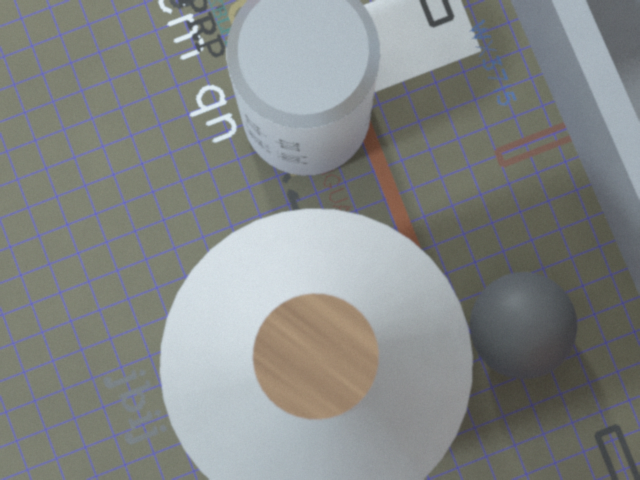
Check whether the ball measures more than 0.028 metres from side to side. Yes or no? -> yes
How far does the can lie from the point of view of this shot? Answer in a sentence. -> The distance between the camera and the can comes out to 0.607 metres.
What distance is there between the bottle @ <316, 354> and the ball @ <523, 325>? Answer in a sentence. -> The straight-line distance between the bottle @ <316, 354> and the ball @ <523, 325> is 0.281 metres.
